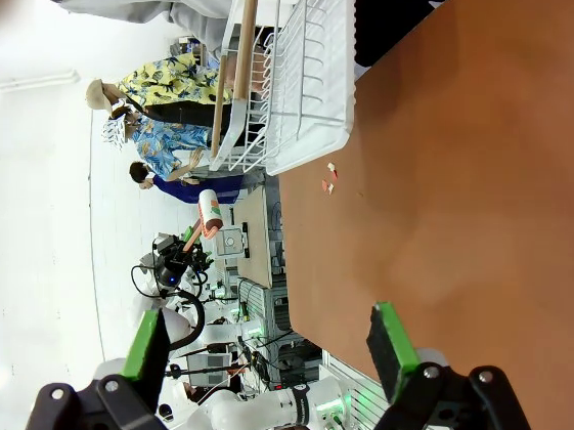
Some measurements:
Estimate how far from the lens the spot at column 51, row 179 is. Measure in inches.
118.1 inches.
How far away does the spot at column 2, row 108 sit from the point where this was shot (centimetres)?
287.4 centimetres.
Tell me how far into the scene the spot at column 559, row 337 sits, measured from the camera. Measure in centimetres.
30.2 centimetres.
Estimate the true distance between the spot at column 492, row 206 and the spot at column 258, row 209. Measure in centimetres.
193.1 centimetres.
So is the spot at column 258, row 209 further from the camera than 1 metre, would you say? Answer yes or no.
Yes.
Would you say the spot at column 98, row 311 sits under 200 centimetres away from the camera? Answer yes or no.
No.
